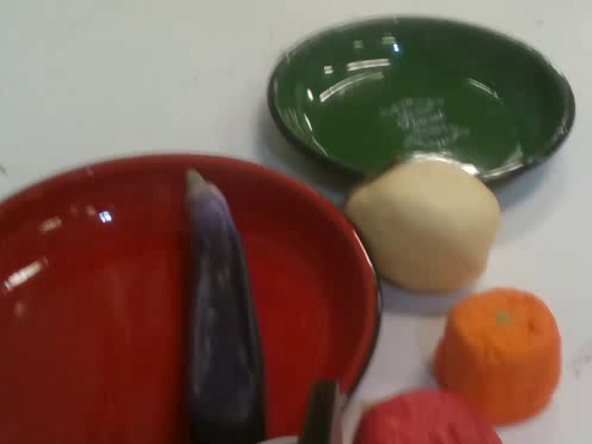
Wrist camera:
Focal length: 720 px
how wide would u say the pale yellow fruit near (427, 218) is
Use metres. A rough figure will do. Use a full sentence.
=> From the image, the width of the pale yellow fruit near (427, 218) is estimated at 0.08 metres.
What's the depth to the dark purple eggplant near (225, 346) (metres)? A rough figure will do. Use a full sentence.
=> The depth of the dark purple eggplant near (225, 346) is 0.35 metres.
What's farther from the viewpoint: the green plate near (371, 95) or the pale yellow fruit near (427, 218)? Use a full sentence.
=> Of the green plate near (371, 95) and the pale yellow fruit near (427, 218), the more remote from the camera is the green plate.
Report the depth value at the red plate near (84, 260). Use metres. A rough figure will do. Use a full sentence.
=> Along the camera's viewing axis, the red plate near (84, 260) is 0.44 metres out.
